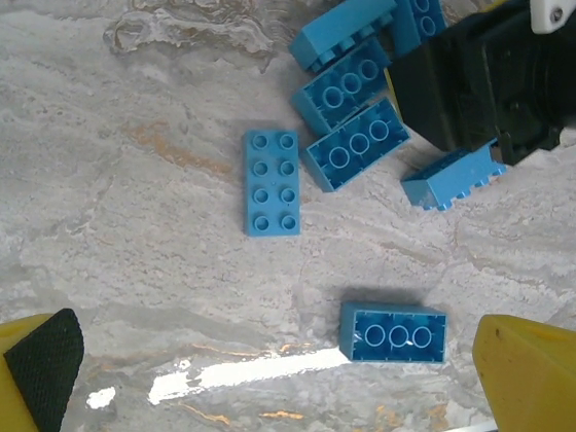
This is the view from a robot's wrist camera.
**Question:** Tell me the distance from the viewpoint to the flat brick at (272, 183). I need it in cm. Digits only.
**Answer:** 24.1

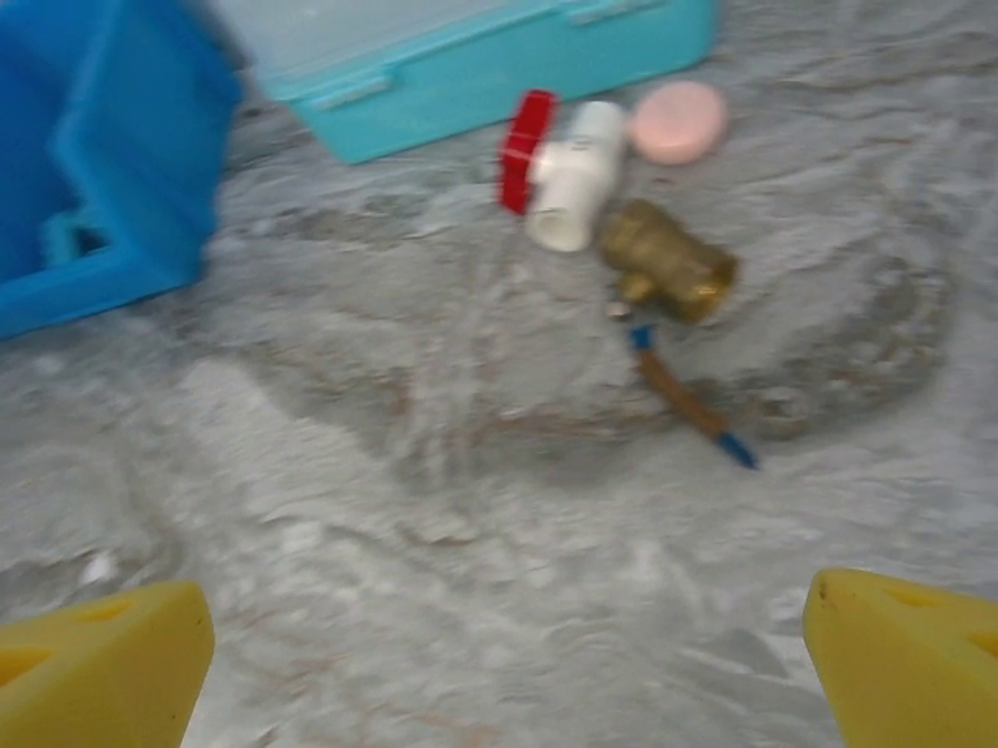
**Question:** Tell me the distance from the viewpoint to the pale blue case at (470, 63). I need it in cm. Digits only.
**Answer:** 33.7

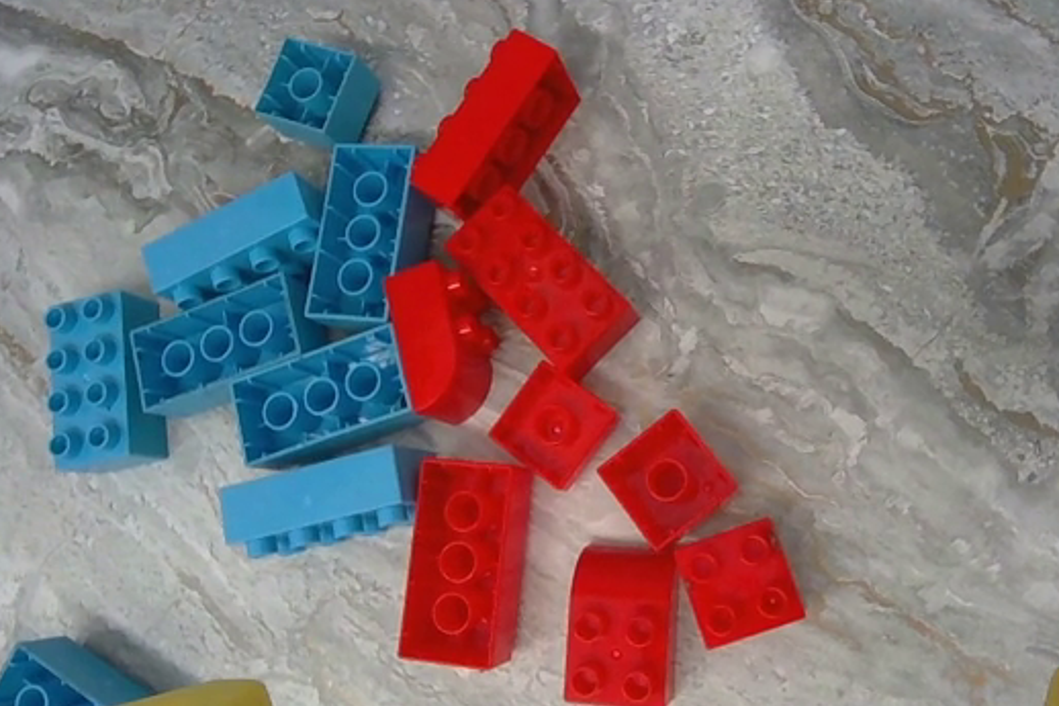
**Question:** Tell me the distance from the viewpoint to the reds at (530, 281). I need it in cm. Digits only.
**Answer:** 26.6

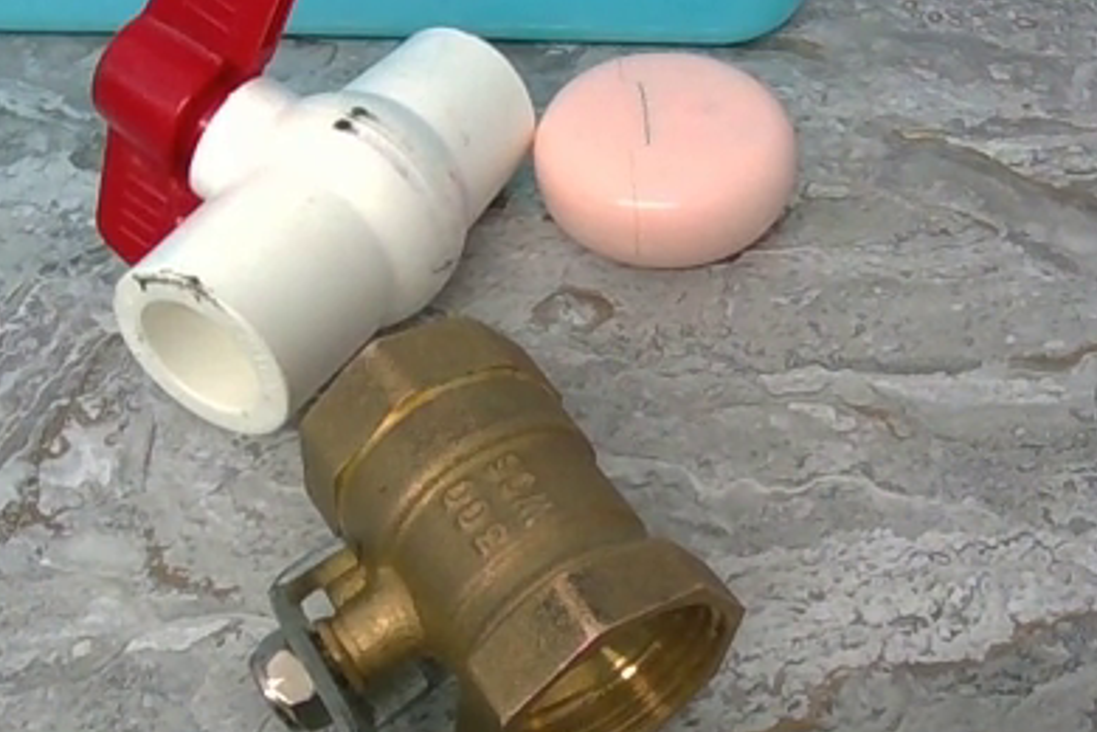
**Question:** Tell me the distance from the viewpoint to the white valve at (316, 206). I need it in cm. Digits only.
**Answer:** 16.5

